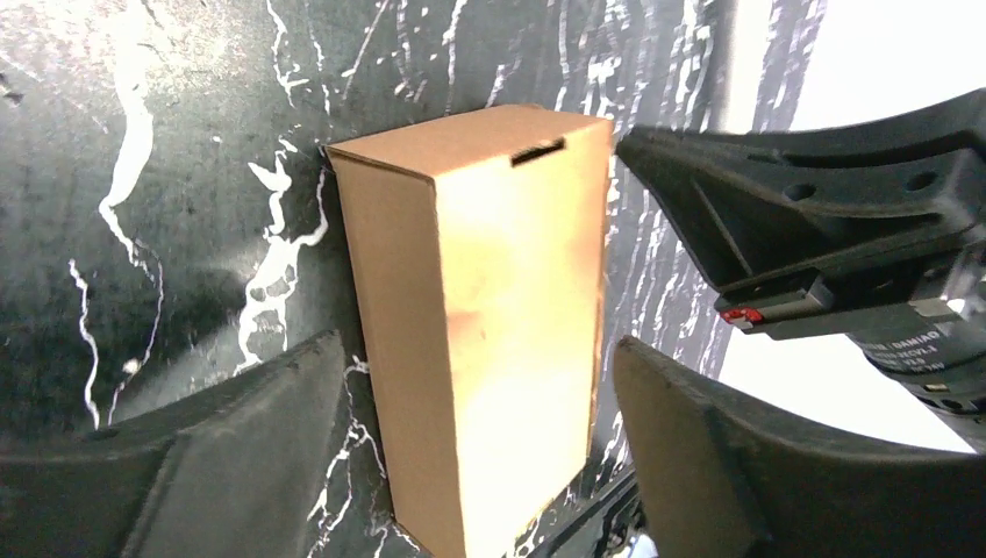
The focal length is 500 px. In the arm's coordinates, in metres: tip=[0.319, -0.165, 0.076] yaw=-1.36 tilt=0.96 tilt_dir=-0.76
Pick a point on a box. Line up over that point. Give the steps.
Box: at (477, 326)
Going straight down, the gripper lands at: (441, 328)
Offset right in the picture ≈ 0.010 m
Offset up in the picture ≈ 0.000 m
Picture right, in the arm's axes = (cos(yaw), sin(yaw)) = (cos(-1.36), sin(-1.36)) = (0.209, -0.978)
Picture up, in the arm's axes = (-sin(yaw), cos(yaw)) = (0.978, 0.209)
Move = offset right × picture right + offset up × picture up = 0.010 × (0.209, -0.978) + 0.000 × (0.978, 0.209) = (0.002, -0.010) m
Target = tip + move = (0.319, -0.165) + (0.002, -0.010) = (0.321, -0.175) m
Length of the move = √(0.002² + (-0.010)²) = 0.010 m
Lined up already (within 0.02 m)? 0.010 < 0.02, so yes
